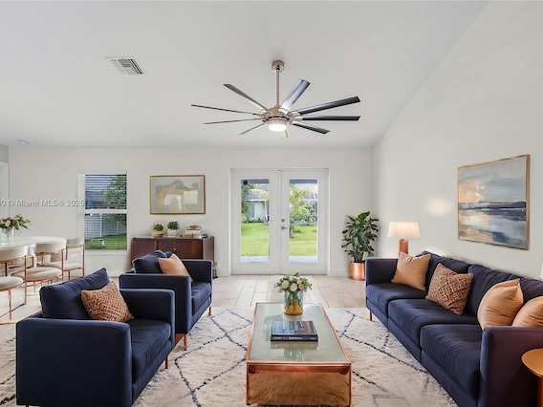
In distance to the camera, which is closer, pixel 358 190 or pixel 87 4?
pixel 87 4

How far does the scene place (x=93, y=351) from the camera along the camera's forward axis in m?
2.07

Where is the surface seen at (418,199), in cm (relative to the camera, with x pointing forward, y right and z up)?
(463, 198, 6)

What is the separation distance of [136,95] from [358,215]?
4.17m

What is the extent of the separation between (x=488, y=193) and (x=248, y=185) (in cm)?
432

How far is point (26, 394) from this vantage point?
2.12 meters

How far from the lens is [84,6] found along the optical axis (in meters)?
2.96

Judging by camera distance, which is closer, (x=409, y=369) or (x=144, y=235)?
(x=409, y=369)

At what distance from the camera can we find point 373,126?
18.3ft

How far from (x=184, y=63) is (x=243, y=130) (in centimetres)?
193

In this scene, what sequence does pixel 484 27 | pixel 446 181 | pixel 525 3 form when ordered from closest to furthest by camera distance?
pixel 525 3
pixel 484 27
pixel 446 181

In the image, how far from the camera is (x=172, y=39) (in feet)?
11.2

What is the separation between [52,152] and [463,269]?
709 centimetres

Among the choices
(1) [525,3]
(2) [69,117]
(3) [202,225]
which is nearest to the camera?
(1) [525,3]

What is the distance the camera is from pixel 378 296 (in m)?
3.71

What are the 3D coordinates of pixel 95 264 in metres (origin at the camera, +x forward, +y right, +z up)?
(6.58, -3.41, -1.17)

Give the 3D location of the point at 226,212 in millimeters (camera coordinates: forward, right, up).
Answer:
(6549, -871, -174)

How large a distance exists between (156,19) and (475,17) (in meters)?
2.98

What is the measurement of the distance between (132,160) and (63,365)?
505cm

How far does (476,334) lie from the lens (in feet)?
8.03

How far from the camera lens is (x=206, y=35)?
3381 mm

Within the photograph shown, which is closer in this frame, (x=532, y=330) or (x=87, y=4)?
(x=532, y=330)

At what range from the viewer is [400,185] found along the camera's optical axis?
5210 millimetres
